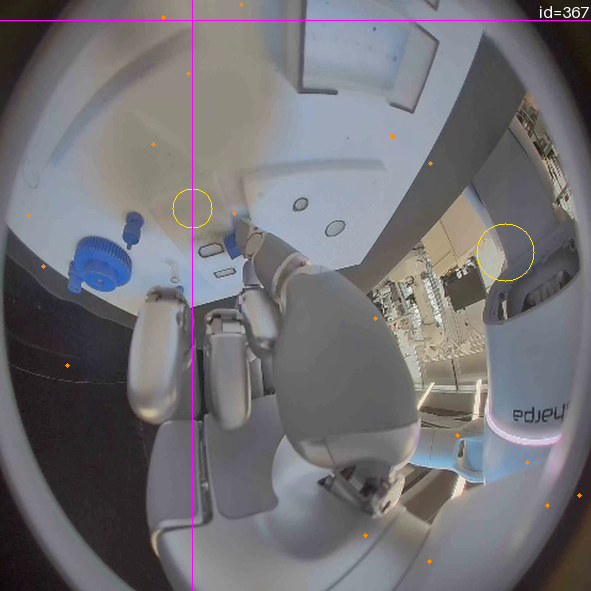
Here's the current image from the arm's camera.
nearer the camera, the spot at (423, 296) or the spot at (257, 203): the spot at (257, 203)
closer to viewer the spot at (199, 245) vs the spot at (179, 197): the spot at (179, 197)
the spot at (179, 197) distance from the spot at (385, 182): 7 inches
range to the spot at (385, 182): 5 inches
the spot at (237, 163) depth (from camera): 4 inches
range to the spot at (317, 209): 5 inches
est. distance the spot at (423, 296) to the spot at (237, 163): 117 inches
